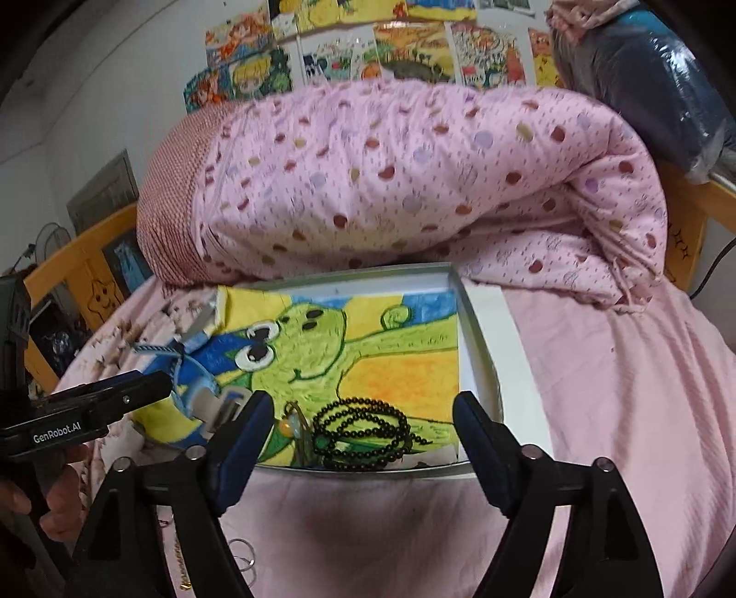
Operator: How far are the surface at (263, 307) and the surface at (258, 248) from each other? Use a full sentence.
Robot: The distance of the surface at (263, 307) from the surface at (258, 248) is about 86mm.
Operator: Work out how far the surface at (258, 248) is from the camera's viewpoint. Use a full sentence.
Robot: The camera is separated from the surface at (258, 248) by 373mm.
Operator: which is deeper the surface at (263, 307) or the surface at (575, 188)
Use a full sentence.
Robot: Out of the surface at (263, 307) and the surface at (575, 188), the one further from the camera is the surface at (263, 307).
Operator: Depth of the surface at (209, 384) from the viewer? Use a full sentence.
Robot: The depth of the surface at (209, 384) is 271mm.
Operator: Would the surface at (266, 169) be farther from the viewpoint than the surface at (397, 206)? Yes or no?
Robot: Yes.
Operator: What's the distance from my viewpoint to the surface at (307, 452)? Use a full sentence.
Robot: The estimated depth of the surface at (307, 452) from the camera is 213mm.
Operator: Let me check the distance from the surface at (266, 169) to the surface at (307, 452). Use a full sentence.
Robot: A straight line from the surface at (266, 169) to the surface at (307, 452) would be 352mm long.
